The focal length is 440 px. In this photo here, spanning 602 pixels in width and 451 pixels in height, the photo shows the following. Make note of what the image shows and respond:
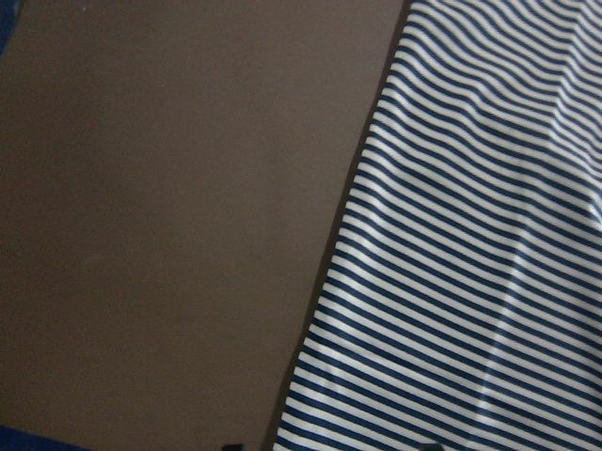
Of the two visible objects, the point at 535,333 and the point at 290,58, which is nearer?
the point at 290,58

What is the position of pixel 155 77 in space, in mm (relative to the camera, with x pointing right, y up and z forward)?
(-63, 66, 190)

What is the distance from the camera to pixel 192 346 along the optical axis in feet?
0.61

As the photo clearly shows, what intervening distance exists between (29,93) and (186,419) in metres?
0.15

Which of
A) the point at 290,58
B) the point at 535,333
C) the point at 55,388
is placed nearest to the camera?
the point at 55,388

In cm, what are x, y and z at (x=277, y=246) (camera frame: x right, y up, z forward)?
(-1.1, -0.8, 19.6)

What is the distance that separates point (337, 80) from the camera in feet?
0.67

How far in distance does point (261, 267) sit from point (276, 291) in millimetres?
13

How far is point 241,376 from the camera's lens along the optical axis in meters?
0.19

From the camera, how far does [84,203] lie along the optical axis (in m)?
0.18

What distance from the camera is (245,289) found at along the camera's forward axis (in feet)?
0.63

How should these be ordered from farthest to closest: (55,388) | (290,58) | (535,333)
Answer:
1. (535,333)
2. (290,58)
3. (55,388)

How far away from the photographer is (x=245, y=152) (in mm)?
195

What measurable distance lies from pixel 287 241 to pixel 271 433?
0.08m

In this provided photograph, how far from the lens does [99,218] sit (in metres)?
0.18

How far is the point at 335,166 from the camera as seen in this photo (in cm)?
20.4

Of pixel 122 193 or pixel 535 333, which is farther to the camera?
pixel 535 333

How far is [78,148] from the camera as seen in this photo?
0.602 ft

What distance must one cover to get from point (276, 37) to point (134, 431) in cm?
18.1

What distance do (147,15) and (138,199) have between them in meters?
0.08

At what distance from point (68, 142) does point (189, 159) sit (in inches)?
1.96

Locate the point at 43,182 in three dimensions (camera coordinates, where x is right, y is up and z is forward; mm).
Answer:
(-106, 19, 180)
